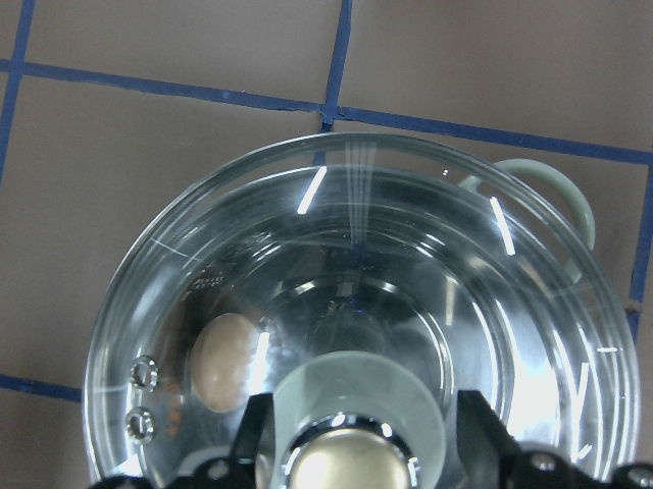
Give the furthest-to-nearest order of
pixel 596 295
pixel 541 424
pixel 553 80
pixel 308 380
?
pixel 553 80, pixel 541 424, pixel 596 295, pixel 308 380

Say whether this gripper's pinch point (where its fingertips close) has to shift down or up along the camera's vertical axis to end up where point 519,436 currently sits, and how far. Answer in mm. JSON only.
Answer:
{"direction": "down", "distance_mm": 39}

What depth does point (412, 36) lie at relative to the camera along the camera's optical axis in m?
0.351

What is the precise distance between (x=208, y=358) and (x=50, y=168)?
8.62 inches

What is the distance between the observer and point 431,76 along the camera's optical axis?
350 millimetres

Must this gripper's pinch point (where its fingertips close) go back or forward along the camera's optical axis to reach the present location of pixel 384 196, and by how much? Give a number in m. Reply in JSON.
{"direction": "forward", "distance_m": 0.064}

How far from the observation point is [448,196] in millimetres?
214

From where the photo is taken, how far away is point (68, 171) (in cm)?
35.9

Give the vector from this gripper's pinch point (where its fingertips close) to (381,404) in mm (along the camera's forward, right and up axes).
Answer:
(6, 7, 1)

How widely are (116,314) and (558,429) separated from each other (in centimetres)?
21.4

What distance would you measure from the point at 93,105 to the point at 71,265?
0.401ft

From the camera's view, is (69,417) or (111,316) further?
(69,417)

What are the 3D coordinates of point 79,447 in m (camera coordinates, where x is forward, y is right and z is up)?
(0.352, -0.186, -0.152)

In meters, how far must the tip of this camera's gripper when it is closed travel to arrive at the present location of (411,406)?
0.023

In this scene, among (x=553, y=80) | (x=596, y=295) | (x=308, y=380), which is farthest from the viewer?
(x=553, y=80)

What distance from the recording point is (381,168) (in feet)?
0.703

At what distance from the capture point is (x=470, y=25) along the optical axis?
0.350m

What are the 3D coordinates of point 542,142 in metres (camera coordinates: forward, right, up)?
(0.345, 0.155, 0.075)

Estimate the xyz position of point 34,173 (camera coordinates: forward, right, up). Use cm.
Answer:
(36.0, -22.4, 5.4)

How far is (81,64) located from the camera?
36.1cm

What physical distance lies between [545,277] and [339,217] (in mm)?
99

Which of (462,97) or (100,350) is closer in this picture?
(100,350)

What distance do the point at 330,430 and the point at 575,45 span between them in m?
0.335

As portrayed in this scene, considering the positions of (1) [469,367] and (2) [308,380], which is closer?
(2) [308,380]

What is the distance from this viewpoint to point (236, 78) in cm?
35.5

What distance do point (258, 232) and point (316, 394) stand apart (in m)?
0.091

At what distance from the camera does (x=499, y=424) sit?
0.129 m
